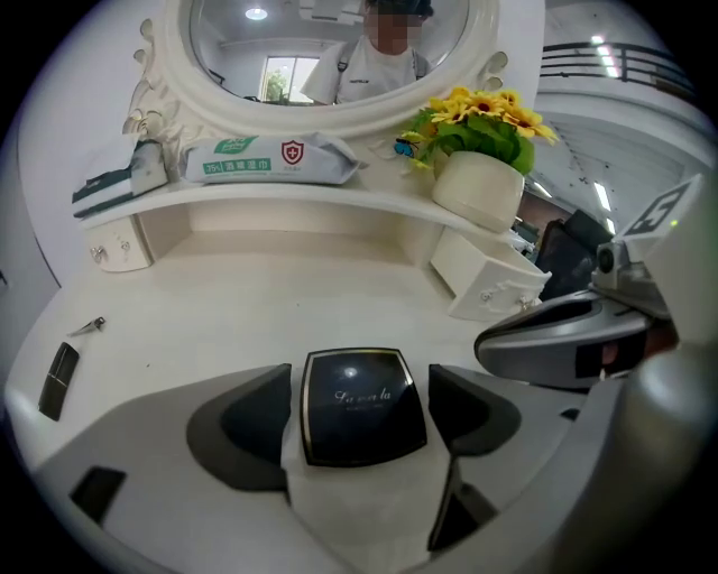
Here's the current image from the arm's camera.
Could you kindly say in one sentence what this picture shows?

The picture shows a gripper's view of a white vanity table with a mirror, some toiletries and a pot of yellow flowers.

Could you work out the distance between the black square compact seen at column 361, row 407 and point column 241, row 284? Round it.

16 centimetres

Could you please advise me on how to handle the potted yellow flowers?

Hold them by the pot with a gentle, steady grip, and avoid pulling on the petals or leaves.

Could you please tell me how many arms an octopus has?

Eight arms

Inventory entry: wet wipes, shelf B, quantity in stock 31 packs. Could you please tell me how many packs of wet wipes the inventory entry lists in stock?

The entry lists 31 packs in stock.

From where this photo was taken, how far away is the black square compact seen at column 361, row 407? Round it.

8 centimetres

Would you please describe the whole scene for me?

A white dressing table with an ornate oval mirror stands in a bright indoor space. On its raised shelf are a pack of wipes and a pot of yellow flowers, and a small drawer on the right is pulled open. A dark, square-shaped case with rounded sides sits between the gripper's jaws, while a small dark tube and a little metal item lie on the left of the tabletop.

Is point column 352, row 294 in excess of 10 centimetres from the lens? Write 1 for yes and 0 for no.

1

